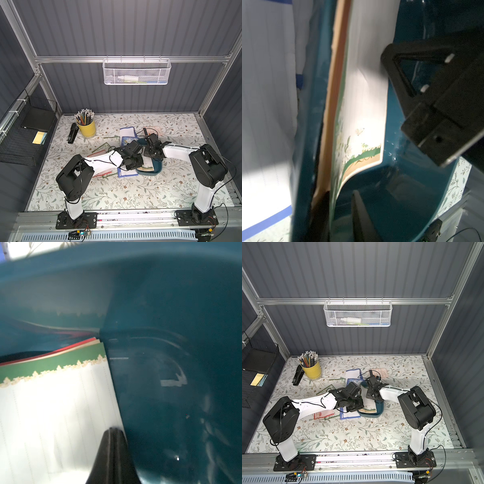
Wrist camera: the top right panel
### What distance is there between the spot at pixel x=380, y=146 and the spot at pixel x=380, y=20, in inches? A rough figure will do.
~5 in.

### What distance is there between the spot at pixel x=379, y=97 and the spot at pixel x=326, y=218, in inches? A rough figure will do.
~5 in.

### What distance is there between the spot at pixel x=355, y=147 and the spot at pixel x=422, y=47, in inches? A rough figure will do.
~4 in.

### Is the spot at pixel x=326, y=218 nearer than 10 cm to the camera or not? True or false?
True.

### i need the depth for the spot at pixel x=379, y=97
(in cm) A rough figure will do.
~15 cm.

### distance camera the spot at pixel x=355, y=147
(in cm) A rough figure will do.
~15 cm.

